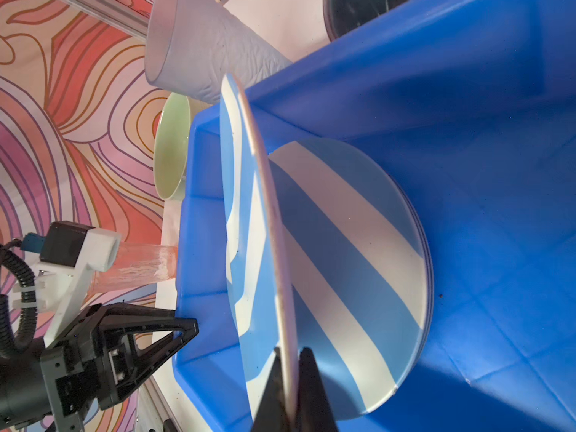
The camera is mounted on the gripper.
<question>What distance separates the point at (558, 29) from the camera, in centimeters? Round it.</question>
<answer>It's about 9 centimeters away.</answer>
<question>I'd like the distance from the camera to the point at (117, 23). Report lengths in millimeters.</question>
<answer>561 millimeters.</answer>
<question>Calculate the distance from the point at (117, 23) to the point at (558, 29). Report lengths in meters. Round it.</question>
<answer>Looks like 0.74 meters.</answer>
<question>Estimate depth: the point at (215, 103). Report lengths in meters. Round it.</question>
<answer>Depth: 0.25 meters.</answer>
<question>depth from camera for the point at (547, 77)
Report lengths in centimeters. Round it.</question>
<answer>I'd estimate 12 centimeters.</answer>
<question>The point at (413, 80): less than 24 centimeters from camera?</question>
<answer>Yes</answer>
